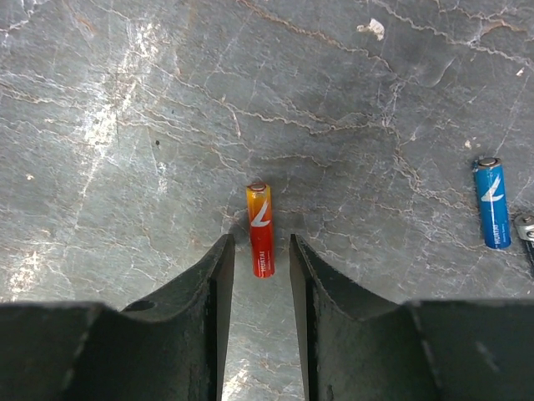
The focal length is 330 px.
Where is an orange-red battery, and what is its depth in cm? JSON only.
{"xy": [259, 192], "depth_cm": 13.6}
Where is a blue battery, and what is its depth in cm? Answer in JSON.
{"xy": [488, 169], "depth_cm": 13.7}
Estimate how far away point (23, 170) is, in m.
0.139
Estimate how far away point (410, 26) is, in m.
0.125
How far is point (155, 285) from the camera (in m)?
0.161
